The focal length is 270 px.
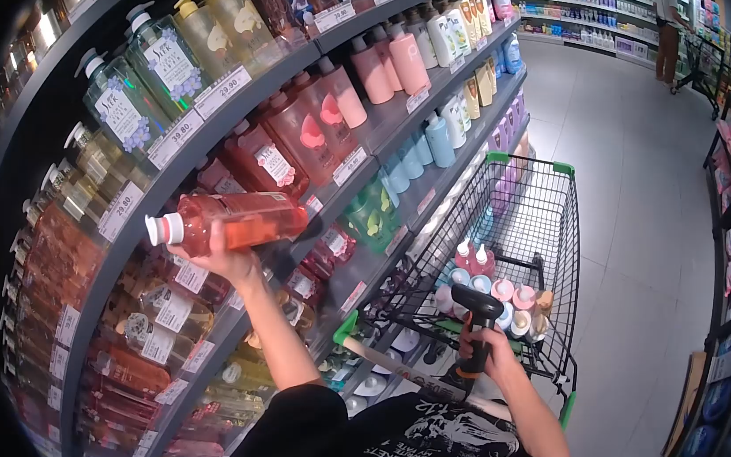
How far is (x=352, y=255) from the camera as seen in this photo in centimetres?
90.2

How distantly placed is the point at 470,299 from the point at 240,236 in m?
0.381

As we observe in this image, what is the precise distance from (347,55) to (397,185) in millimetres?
465

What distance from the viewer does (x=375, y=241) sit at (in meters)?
0.792

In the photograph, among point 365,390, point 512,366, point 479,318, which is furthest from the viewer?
point 365,390

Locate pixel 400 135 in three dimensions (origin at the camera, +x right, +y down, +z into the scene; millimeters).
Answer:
(86, -234, 649)

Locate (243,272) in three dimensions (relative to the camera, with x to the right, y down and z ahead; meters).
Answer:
(-0.154, 0.056, 0.314)

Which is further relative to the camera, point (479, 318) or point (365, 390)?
point (365, 390)

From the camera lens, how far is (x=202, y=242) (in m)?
0.269

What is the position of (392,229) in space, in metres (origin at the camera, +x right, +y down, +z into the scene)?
(0.088, 0.004, 0.896)

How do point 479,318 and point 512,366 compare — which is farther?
point 479,318

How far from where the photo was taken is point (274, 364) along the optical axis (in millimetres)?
346

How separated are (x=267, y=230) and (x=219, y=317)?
0.274m

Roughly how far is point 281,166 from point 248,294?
0.317 meters

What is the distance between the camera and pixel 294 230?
0.431m

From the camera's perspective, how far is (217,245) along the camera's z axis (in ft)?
0.884

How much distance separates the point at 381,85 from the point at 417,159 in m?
0.307

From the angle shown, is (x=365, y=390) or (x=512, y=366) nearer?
(x=512, y=366)

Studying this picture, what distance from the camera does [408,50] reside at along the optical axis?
23.52 inches

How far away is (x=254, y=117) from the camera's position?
1.623ft

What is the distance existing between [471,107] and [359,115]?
1.813 ft

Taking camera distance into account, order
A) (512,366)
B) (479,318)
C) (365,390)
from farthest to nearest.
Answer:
(365,390) → (479,318) → (512,366)

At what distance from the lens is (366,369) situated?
0.981 m
